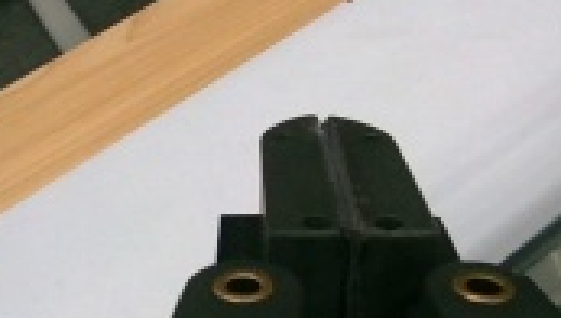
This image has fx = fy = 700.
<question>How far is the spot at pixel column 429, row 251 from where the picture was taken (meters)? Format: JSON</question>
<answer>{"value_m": 0.086}</answer>
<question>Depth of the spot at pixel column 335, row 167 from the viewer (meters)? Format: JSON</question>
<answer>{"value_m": 0.104}</answer>
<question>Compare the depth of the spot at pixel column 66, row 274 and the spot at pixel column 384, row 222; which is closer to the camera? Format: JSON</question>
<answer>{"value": "spot at pixel column 384, row 222"}</answer>
